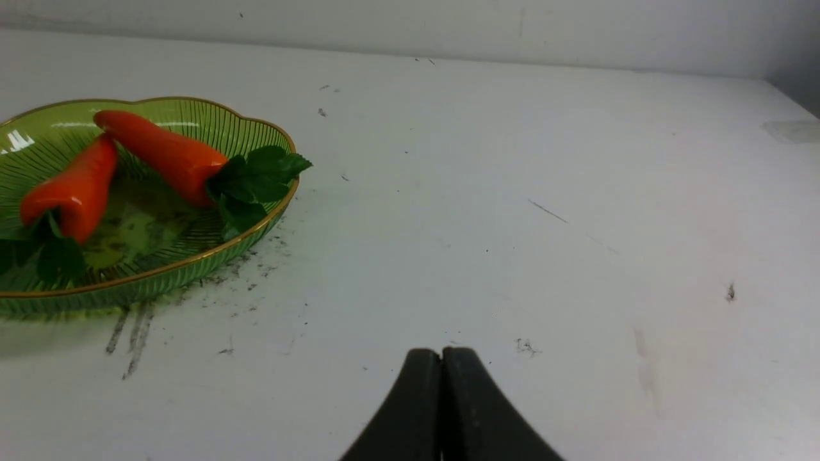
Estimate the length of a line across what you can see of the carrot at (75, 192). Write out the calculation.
Actual size ≈ 3.9 cm
Opposite edges: (60, 173), (99, 221)
Apparent size = √((99 - 60)² + (221 - 173)²) = 62 px
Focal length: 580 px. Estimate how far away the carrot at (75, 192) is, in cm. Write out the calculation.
Depth = focal length × actual size / apparent size = 580 × 3.9 / 62 = 36.5 cm
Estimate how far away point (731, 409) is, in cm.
30.3
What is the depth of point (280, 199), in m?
0.384
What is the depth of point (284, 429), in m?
0.273
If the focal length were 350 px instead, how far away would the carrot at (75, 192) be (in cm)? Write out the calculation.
Depth = focal length × actual size / apparent size = 350 × 3.9 / 62 = 22.0 cm
